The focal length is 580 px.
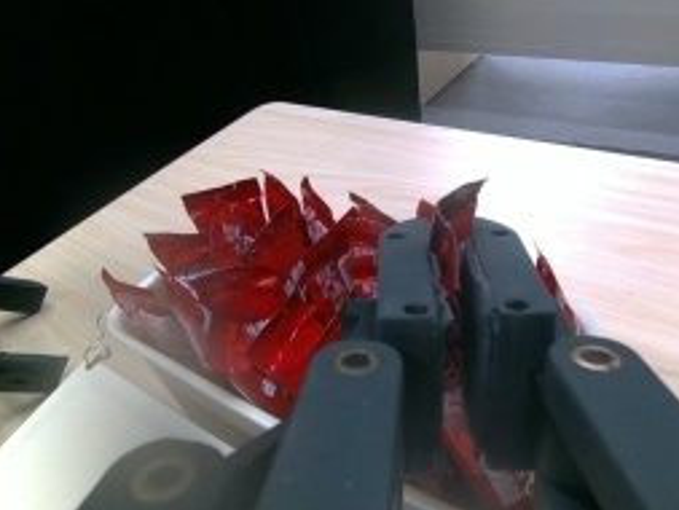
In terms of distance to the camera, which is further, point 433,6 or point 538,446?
point 433,6

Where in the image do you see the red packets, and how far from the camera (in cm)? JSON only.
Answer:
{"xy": [285, 275], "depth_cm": 17.8}

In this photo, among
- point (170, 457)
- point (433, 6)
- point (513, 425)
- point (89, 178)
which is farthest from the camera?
point (433, 6)

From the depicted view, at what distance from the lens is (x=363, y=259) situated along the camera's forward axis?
17.0cm

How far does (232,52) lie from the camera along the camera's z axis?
4.278 feet

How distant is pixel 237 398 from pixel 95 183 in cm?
115.3

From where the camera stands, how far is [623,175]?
1.377 feet

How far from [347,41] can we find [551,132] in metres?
0.742

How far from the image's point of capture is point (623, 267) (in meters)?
0.350

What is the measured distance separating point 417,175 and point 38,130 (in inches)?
35.02

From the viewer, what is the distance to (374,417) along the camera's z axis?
0.206ft

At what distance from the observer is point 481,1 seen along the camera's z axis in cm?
161.3

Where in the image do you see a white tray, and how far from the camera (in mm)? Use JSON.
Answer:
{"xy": [189, 387], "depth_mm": 177}

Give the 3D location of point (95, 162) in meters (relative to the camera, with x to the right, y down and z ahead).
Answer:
(-0.481, -0.185, 1.195)

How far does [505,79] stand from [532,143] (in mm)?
1772

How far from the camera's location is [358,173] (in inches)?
20.31

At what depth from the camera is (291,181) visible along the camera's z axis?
532 millimetres

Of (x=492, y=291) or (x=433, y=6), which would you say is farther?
(x=433, y=6)

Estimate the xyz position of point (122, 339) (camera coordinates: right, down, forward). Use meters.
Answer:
(-0.071, 0.028, 0.199)
